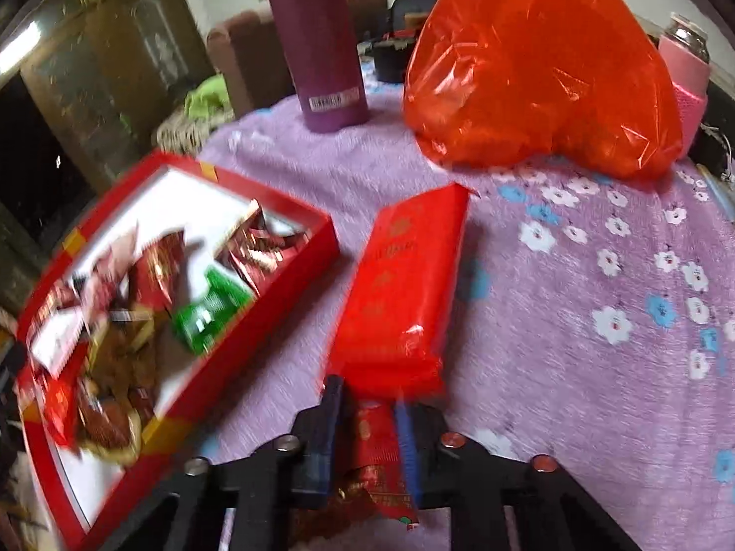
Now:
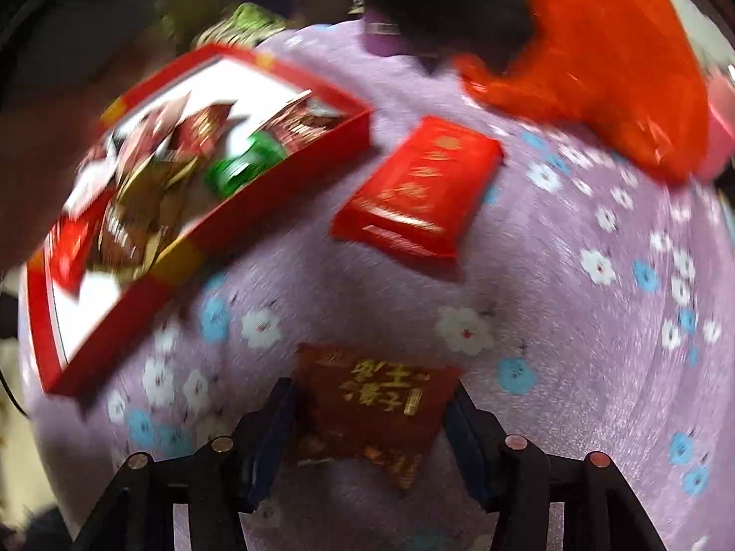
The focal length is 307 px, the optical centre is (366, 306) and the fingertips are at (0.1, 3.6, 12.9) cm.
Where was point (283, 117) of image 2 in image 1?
[239, 242]
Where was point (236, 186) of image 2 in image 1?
[204, 343]
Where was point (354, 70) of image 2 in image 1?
[304, 161]
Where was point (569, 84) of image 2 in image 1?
[531, 115]
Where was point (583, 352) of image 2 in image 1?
[613, 427]
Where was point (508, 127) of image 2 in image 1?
[481, 185]
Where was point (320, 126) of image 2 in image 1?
[280, 248]
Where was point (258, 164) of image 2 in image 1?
[222, 311]
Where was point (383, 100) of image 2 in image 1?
[342, 193]
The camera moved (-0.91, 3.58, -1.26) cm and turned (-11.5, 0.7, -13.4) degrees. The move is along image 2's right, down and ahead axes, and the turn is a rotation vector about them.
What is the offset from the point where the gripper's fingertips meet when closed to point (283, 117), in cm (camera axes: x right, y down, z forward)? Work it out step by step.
Same point in image 1: (239, 242)
Lens distortion: too large to triangulate
Estimated depth ~ 17.6 cm
Right of the camera ~ -5.7 cm
Down from the camera ~ -13.0 cm
From the fingertips = (right, down, depth) - fingertips = (-5.7, -13.0, 17.6) - (0.1, 3.6, 12.9) = (-5.8, -16.6, 4.7) cm
Would closing now pinch that exact spot? no
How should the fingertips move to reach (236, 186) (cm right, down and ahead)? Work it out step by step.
Same point in image 1: (204, 343)
Lens distortion: too large to triangulate
Estimated depth ~ 15.1 cm
Right of the camera ~ -7.3 cm
Down from the camera ~ -6.7 cm
From the fingertips = (right, down, depth) - fingertips = (-7.3, -6.7, 15.1) - (0.1, 3.6, 12.9) = (-7.4, -10.3, 2.2) cm
Would closing now pinch that exact spot? no
